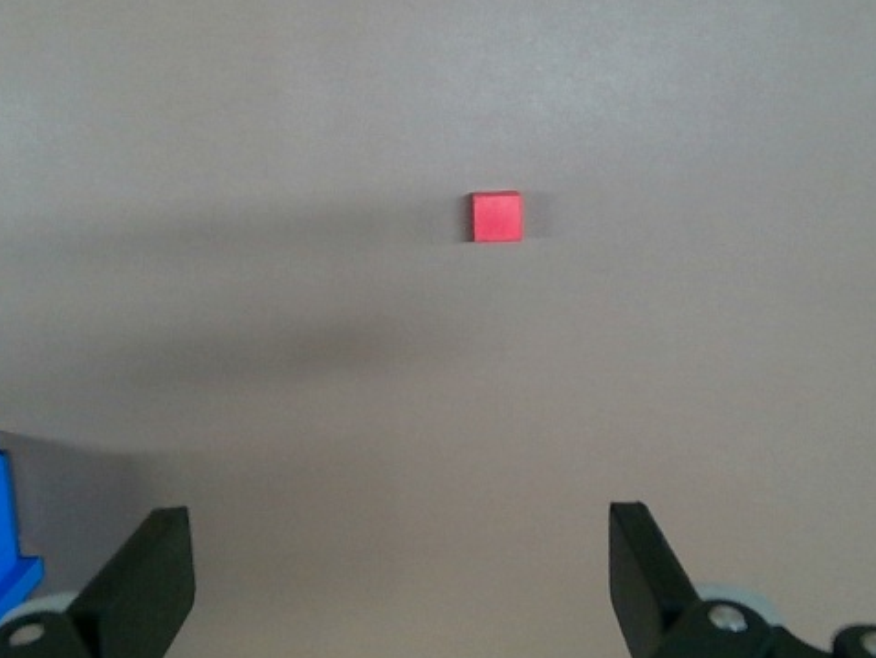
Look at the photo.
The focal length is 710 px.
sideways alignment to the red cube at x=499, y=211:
Right by 0.052m.
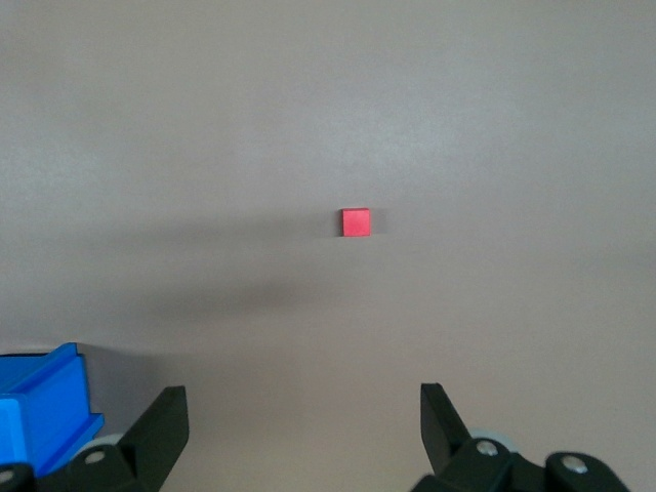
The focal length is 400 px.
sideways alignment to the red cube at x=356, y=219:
Right by 0.048m.
